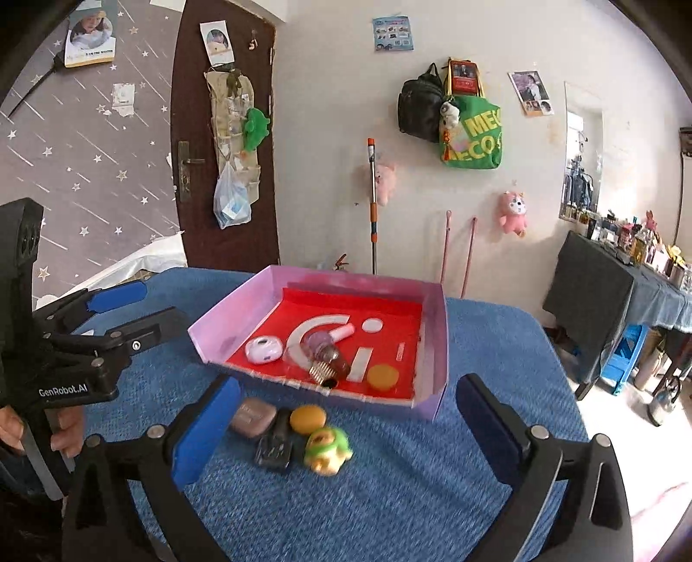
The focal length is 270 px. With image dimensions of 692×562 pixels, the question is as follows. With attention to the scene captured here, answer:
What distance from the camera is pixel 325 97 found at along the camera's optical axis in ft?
3.819

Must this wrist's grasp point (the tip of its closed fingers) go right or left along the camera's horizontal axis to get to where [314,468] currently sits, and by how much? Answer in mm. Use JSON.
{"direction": "left", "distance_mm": 29}

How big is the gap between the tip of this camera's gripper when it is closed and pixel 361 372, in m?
0.213

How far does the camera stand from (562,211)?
1079 mm

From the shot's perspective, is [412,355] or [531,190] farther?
[531,190]

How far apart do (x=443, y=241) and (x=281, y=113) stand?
1223mm

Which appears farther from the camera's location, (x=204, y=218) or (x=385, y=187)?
(x=385, y=187)

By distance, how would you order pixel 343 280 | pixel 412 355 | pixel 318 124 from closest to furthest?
1. pixel 412 355
2. pixel 343 280
3. pixel 318 124

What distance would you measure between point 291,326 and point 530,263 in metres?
1.477

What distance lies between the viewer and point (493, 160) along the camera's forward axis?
100.9 cm

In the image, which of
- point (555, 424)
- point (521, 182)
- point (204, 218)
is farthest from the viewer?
point (521, 182)

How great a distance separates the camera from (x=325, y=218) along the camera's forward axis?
1.535m

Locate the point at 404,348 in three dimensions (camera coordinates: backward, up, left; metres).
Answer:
(-0.370, -0.069, -0.083)

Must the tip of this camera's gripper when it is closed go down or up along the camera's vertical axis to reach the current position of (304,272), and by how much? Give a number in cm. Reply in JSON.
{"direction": "up", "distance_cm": 8.6}

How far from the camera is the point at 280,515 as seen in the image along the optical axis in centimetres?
17.1

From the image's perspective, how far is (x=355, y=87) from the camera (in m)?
1.098

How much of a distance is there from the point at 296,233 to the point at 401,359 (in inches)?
56.88

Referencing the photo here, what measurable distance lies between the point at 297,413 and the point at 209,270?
1.742 feet

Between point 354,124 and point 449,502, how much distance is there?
5.051 ft

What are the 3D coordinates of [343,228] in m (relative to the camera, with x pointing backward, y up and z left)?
(-1.537, 0.424, 0.020)

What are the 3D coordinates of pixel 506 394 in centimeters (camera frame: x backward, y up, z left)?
(-28.1, -12.2, -20.6)

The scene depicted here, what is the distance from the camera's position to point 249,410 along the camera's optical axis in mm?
258

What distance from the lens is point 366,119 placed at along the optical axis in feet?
3.877

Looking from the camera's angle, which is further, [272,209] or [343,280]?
[272,209]

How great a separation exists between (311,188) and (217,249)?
2.200ft

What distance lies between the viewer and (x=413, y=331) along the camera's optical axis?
399 mm

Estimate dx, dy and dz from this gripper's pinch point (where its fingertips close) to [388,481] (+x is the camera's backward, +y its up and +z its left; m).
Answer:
(-0.074, -0.132, -0.038)
